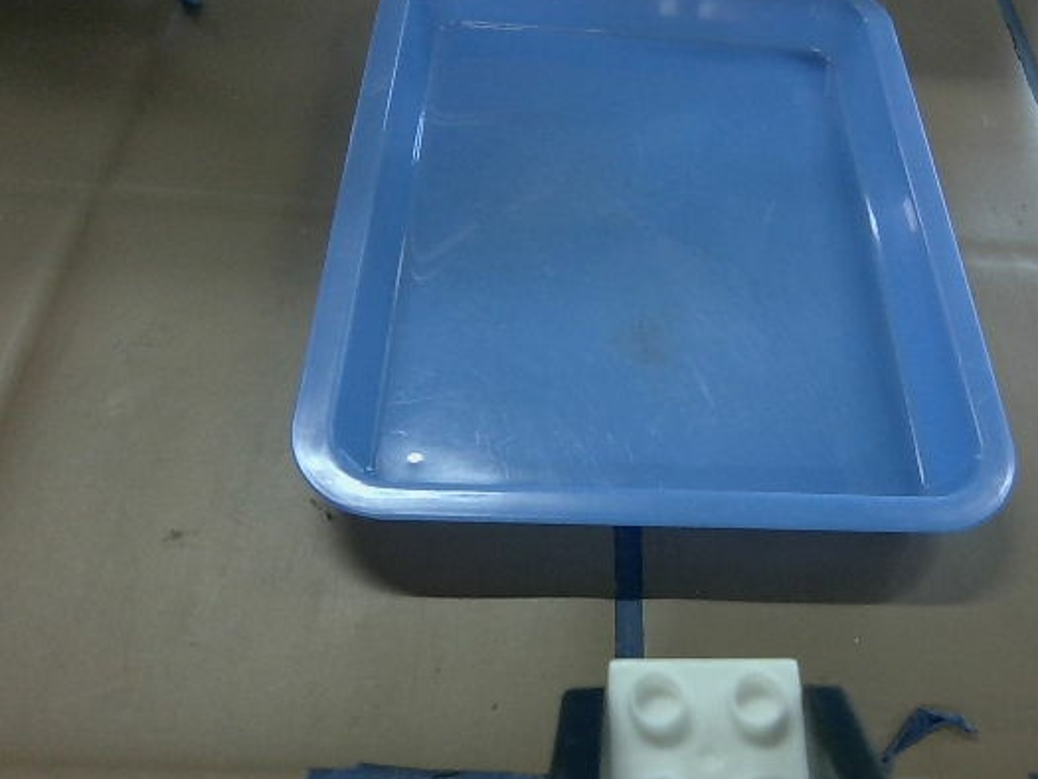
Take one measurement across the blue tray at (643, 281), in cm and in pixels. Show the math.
Actual span ≈ 26.3 cm
Opposite edges: (333, 231), (955, 249)
Span in the image = √((955 - 333)² + (249 - 231)²) = 622 px
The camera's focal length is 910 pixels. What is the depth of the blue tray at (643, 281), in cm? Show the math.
Distance = focal length · actual span / span in the image = 910 · 26.3 / 622 = 38.5 cm
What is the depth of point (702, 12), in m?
0.50
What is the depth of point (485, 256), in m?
0.41
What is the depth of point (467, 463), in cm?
35.4
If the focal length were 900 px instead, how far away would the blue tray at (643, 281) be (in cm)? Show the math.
Distance = focal length · actual span / span in the image = 900 · 26.3 / 622 = 38.1 cm
